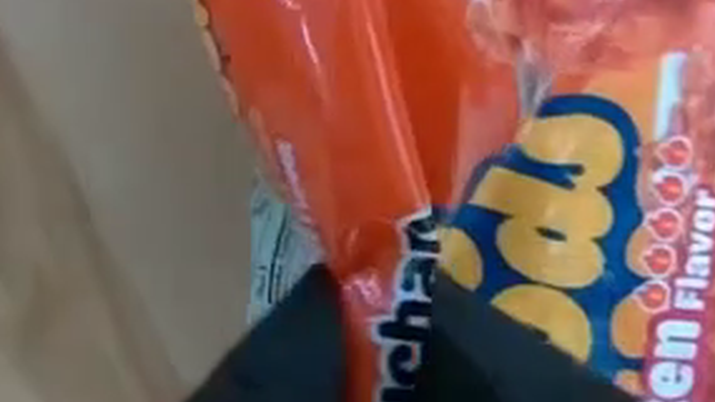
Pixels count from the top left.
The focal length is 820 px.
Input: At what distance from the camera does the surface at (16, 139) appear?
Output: around 117 mm
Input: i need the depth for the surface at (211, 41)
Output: around 89 mm
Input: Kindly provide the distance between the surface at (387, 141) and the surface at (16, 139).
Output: around 63 mm
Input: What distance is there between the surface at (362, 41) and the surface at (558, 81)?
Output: around 31 mm
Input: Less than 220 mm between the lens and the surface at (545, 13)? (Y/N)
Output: Y
